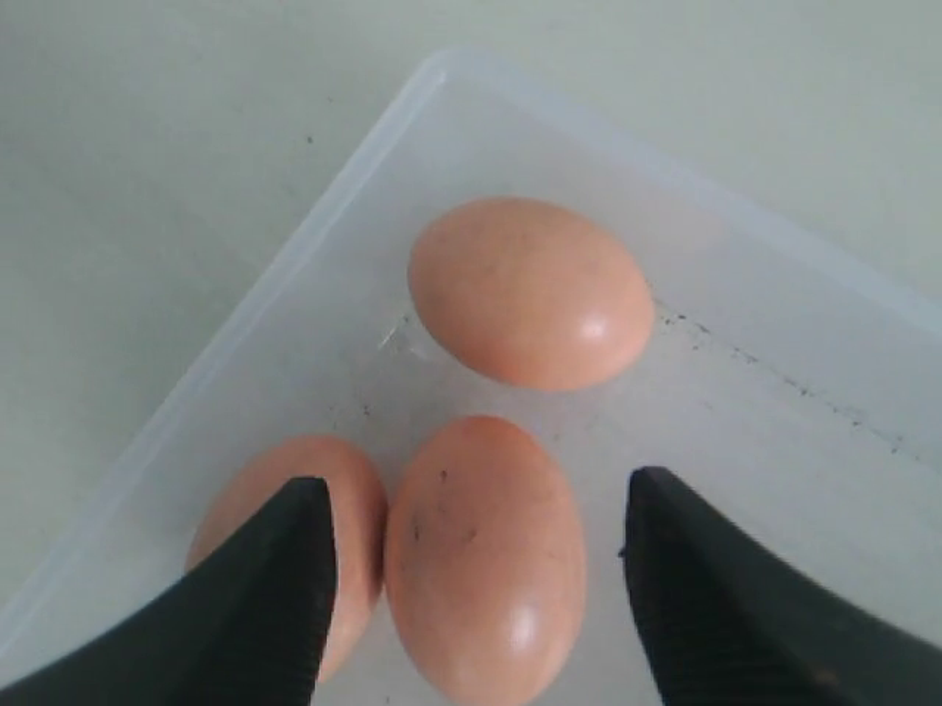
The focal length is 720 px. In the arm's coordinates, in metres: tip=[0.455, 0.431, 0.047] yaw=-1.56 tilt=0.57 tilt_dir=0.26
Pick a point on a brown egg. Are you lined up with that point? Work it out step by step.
Brown egg: at (486, 550)
Where the gripper would land: (492, 519)
Offset right in the image ≈ -0.001 m
Offset up in the image ≈ -0.006 m
Image right, in the arm's axes = (cos(yaw), sin(yaw)) = (cos(-1.56), sin(-1.56)) = (0.011, -1.000)
Image up, in the arm's axes = (-sin(yaw), cos(yaw)) = (1.000, 0.011)
Move = offset right · image right + offset up · image up = -0.001 · (0.011, -1.000) + (-0.006) · (1.000, 0.011) = (-0.006, 0.001) m
Target = tip + move = (0.455, 0.431) + (-0.006, 0.001) = (0.449, 0.432) m
Length of the move = √((-0.006)² + 0.001²) = 0.006 m
Lined up (within 0.02 m)? 0.006 < 0.02, so yes
